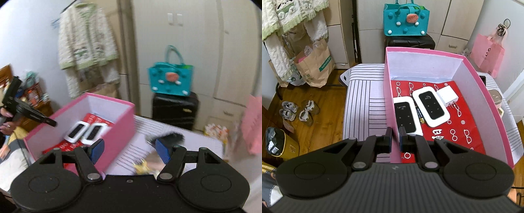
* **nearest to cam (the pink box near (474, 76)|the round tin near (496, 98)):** pink box
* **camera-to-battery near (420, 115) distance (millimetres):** 261
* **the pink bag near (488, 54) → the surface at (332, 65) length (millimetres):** 1364
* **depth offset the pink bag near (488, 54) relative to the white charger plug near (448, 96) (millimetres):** 421
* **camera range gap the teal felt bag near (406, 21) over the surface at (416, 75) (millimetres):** 361
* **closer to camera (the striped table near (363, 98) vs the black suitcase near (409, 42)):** striped table
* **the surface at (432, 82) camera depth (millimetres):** 322
